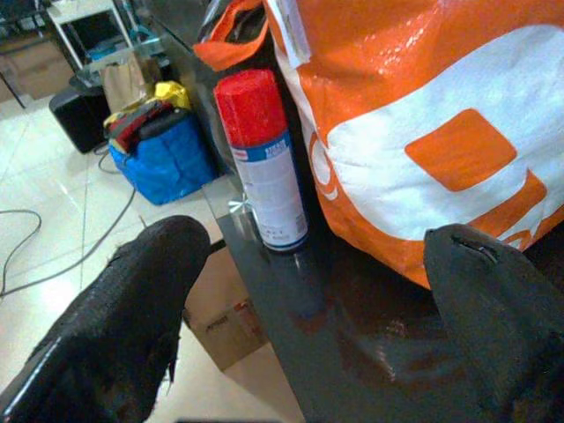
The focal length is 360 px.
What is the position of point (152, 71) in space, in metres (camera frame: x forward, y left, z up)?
(1.353, 0.507, 0.532)

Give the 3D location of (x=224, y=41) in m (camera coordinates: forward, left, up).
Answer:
(0.357, 0.061, 0.170)

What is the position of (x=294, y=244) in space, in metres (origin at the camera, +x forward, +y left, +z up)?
(0.437, -0.011, -0.040)

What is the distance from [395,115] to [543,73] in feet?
0.309

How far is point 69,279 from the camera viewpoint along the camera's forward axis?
1.114 metres

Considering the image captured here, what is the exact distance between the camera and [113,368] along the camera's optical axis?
5.9 centimetres

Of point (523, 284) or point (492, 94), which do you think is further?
point (492, 94)

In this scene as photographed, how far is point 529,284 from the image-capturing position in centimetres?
6.6

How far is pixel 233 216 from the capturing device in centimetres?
51.4

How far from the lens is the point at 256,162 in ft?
1.163

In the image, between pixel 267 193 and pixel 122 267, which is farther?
pixel 267 193

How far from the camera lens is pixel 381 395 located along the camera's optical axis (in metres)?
0.299

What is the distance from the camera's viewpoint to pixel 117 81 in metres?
1.407

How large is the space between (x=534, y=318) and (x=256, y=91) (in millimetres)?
280

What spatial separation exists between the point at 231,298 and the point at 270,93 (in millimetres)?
548

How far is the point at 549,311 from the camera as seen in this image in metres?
0.061

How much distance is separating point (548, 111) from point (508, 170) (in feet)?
0.146

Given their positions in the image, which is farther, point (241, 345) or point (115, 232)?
point (115, 232)

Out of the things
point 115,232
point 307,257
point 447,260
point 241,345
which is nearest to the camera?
point 447,260

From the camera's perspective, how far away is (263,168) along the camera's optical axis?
0.360 m

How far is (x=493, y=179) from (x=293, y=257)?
0.239 metres

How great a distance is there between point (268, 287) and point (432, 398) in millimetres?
199

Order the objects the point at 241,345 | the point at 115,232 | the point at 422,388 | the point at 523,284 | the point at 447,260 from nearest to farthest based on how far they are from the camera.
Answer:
the point at 523,284 → the point at 447,260 → the point at 422,388 → the point at 241,345 → the point at 115,232
